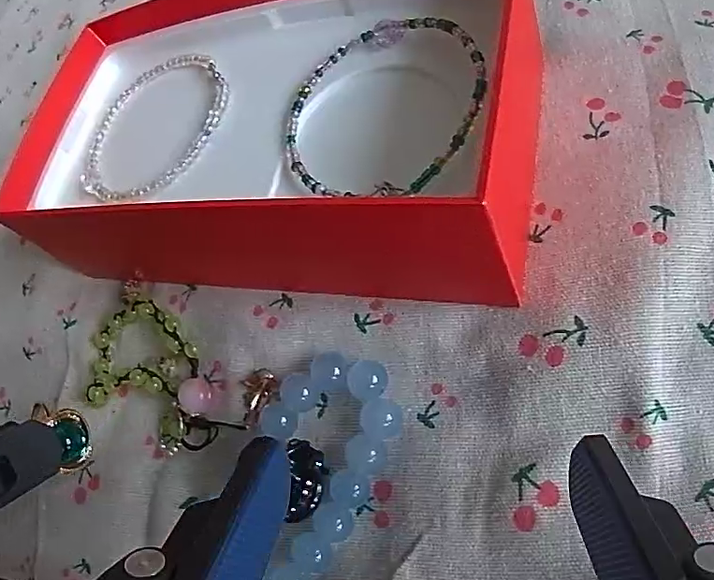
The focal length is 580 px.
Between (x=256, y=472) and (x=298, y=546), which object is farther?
(x=298, y=546)

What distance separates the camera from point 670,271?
13.7cm

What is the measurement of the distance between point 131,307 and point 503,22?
6.38 inches

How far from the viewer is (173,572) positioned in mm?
76

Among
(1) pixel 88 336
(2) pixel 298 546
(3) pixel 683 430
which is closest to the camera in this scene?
(3) pixel 683 430

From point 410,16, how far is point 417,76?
0.078ft

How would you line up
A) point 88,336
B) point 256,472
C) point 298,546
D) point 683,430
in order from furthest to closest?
point 88,336 > point 298,546 > point 683,430 > point 256,472

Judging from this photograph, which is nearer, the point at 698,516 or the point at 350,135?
the point at 698,516

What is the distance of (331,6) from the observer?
172 millimetres

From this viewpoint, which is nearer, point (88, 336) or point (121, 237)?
point (121, 237)

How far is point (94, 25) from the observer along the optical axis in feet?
0.69

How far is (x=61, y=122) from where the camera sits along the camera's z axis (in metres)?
0.20

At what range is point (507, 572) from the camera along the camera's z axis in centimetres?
13.0

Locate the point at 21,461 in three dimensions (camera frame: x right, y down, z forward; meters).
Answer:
(-0.105, 0.051, 0.151)

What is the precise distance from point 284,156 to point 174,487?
11.3 centimetres

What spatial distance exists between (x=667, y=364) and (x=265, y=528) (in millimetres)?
105

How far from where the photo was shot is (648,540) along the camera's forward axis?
0.241ft

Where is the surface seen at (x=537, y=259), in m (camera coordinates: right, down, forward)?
(0.051, -0.009, 0.158)

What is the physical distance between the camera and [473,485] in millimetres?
144

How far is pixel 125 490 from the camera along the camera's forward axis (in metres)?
0.18

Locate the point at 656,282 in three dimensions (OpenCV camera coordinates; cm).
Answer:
(7.9, -0.2, 13.8)

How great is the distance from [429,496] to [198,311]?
10.3 centimetres

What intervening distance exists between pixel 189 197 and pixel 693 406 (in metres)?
0.16
